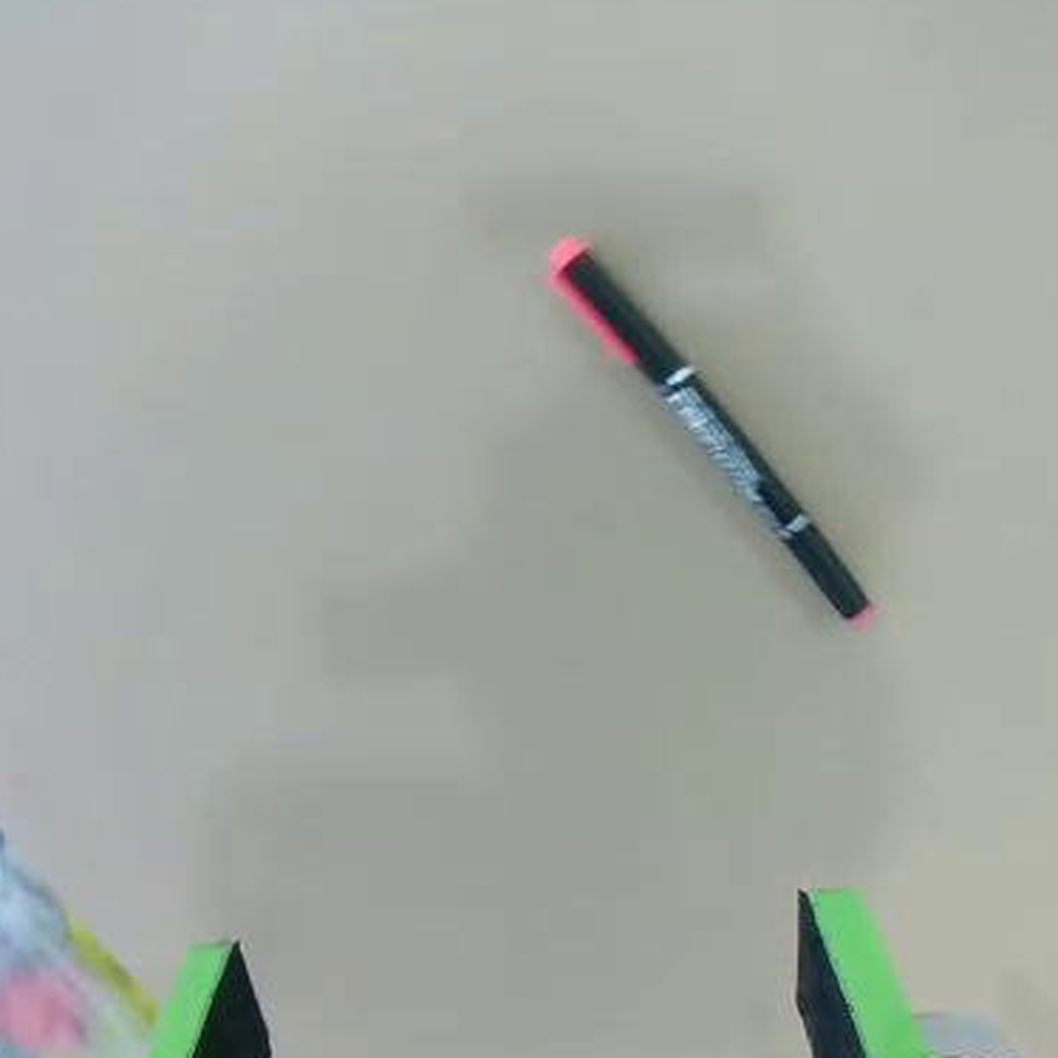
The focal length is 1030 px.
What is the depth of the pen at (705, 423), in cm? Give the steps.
Real size ≈ 13.4 cm
Endpoints: (555, 247), (867, 613)
Size in the image = √((867 − 555)² + (613 − 247)²) = 481 px
Depth = focal length × real size ÷ size in the image = 1030 × 13.4 ÷ 481 = 28.7 cm
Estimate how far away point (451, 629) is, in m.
0.312
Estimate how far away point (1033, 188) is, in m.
0.240
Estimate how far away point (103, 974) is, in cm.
135.5
